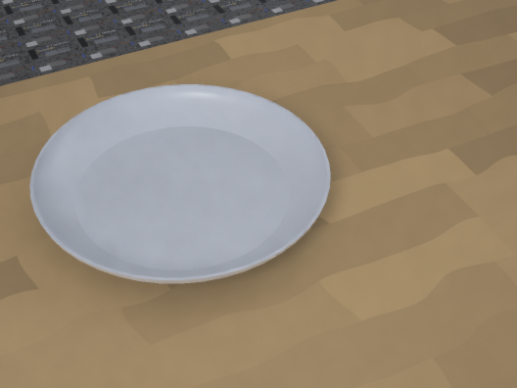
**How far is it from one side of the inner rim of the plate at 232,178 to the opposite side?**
0.19 m

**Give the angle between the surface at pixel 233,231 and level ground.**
0 deg

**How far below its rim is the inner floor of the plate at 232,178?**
0.02 m

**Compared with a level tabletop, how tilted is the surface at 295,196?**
27 deg

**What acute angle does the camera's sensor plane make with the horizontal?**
48 deg

